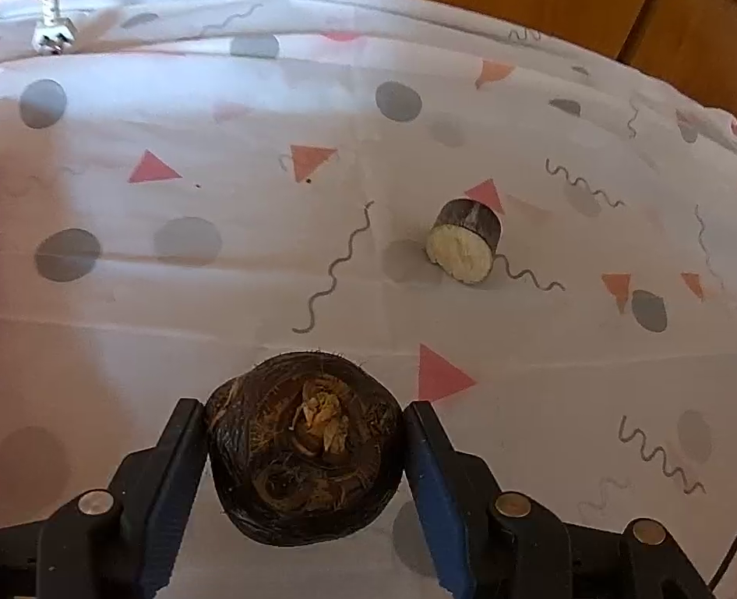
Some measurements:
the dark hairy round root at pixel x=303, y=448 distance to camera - 3.9in
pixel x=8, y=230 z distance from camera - 6.9in
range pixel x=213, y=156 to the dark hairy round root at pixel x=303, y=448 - 7.3in
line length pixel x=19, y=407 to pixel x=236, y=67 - 8.8in
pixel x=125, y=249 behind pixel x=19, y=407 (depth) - 2.0in
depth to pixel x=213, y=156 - 9.2in
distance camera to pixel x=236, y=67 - 10.1in
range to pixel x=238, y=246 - 8.1in
